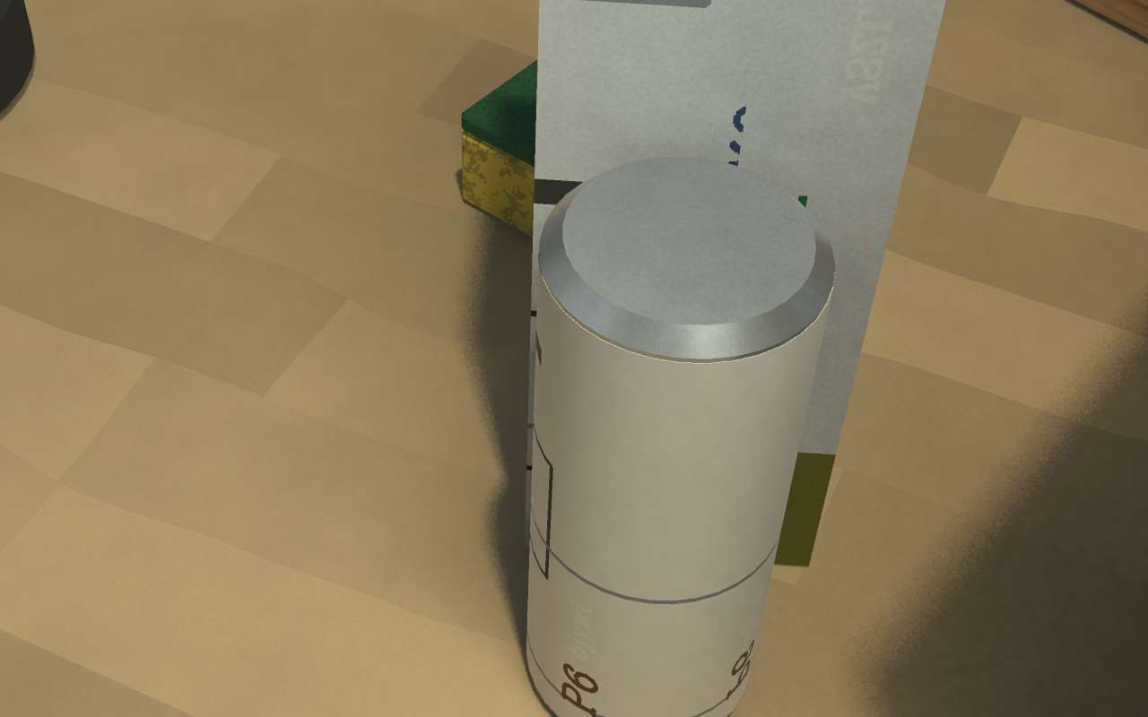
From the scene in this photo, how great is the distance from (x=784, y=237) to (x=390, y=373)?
182mm

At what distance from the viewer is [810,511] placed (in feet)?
1.247

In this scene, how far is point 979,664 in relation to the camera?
1.240ft

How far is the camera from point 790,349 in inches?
10.67

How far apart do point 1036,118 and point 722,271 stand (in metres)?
0.296

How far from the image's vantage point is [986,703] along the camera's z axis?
0.371 meters

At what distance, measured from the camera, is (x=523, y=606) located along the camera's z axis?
0.385 meters

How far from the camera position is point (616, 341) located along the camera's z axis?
0.266 metres

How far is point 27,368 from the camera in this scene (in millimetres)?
433

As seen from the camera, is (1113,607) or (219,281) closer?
(1113,607)

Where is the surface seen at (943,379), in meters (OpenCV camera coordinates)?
(0.104, 0.006, 0.444)

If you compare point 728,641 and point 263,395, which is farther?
point 263,395

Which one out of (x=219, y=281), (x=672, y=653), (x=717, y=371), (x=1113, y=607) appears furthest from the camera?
(x=219, y=281)

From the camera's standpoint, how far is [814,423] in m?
0.358

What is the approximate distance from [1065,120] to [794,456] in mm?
277

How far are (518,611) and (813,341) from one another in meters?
0.136

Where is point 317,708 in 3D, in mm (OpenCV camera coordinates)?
(-59, 81, 363)

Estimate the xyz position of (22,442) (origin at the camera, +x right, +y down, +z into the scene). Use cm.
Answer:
(-14.5, 2.2, 41.5)

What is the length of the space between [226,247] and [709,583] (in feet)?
0.721

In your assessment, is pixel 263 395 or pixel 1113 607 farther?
pixel 263 395

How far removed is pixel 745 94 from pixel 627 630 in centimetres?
11.0

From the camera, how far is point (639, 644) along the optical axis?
324 millimetres

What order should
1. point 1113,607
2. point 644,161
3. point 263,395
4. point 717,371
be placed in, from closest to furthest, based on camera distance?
point 717,371 → point 644,161 → point 1113,607 → point 263,395
